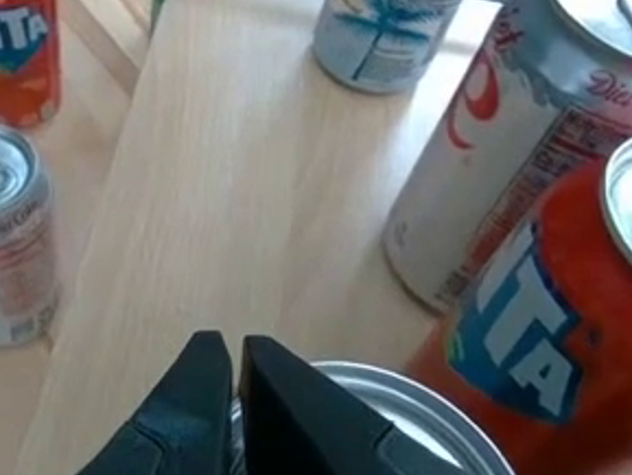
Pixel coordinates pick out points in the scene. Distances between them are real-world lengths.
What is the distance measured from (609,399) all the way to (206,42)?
250 millimetres

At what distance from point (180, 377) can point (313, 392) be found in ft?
0.06

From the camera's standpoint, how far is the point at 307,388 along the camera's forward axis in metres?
0.09

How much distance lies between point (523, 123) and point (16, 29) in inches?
12.16

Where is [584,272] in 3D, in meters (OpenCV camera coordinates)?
(0.054, 0.007, 0.157)

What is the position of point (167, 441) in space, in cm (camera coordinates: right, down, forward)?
(-1.5, 2.0, 7.0)

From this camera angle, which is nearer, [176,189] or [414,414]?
[414,414]

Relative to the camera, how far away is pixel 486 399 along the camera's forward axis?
0.19 meters

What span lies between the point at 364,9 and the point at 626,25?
13.3 cm

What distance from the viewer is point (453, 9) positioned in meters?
0.32

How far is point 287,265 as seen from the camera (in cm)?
27.8

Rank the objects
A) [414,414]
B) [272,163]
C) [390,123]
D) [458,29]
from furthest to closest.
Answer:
1. [458,29]
2. [390,123]
3. [272,163]
4. [414,414]

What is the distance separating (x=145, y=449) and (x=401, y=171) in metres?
0.27

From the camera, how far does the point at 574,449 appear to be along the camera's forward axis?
17.8 cm

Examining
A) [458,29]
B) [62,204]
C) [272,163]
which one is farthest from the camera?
[62,204]

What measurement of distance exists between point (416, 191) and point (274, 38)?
0.441 ft

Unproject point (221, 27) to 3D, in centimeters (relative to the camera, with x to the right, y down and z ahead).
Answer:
(-4.7, -10.4, 35.2)

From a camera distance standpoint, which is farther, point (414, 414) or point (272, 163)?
point (272, 163)

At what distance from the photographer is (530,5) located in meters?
0.20

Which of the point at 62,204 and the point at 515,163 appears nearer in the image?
the point at 515,163

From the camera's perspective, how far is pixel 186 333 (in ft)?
0.82

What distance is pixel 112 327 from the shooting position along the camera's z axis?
0.796 ft

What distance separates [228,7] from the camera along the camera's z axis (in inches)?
14.24
